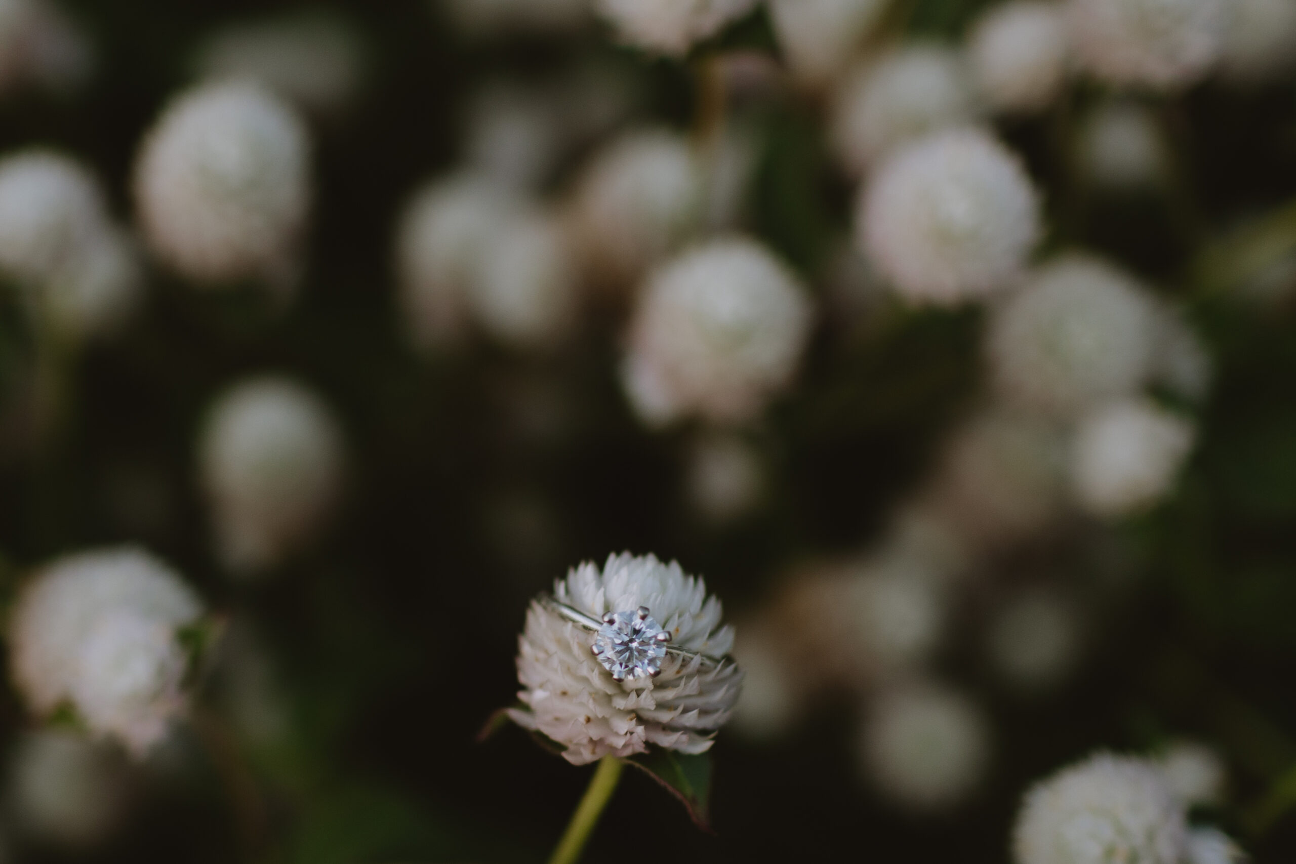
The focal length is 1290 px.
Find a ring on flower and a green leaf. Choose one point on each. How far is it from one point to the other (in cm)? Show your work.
Ring on flower: at (628, 640), depth ~ 12.8 cm
Green leaf: at (681, 779), depth ~ 13.0 cm
Offset in the image plane ~ 1.5 cm
Depth offset = 13.0 - 12.8 = 0.2 cm
Distance = sqrt(offset in the image plane**2 + depth offset**2) = sqrt(1.5**2 + 0.2**2) = 1.5 cm
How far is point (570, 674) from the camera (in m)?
0.13
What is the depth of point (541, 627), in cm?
13.4
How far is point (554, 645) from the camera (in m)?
0.13
